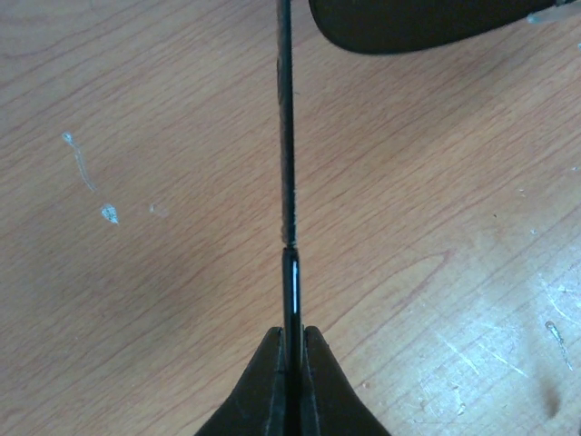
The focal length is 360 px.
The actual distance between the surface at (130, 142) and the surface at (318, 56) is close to 0.082 m.
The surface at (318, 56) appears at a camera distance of 0.143 m.
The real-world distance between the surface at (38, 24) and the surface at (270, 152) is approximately 0.105 m.
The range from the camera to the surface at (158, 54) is 0.141 m.
